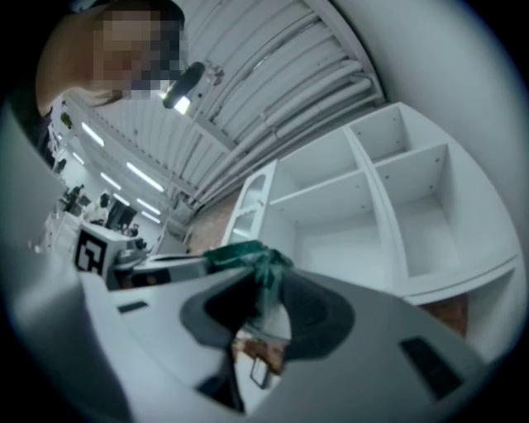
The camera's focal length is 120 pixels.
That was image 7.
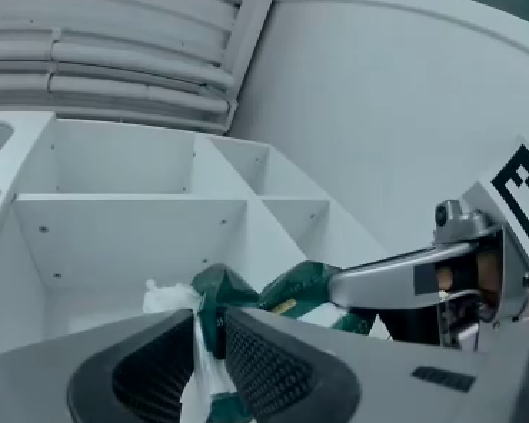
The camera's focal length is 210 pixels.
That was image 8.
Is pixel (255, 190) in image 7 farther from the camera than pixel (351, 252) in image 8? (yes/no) Yes.
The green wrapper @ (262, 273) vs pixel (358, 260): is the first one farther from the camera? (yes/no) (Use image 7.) No.
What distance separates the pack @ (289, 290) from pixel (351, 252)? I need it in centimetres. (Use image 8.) 44.5 cm.
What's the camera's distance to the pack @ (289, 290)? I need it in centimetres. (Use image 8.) 16.5 cm.
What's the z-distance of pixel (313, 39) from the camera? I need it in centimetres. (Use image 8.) 95.2 cm.
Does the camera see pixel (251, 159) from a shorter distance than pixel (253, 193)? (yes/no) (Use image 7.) No.
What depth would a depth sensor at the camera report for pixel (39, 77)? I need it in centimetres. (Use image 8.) 51.2 cm.
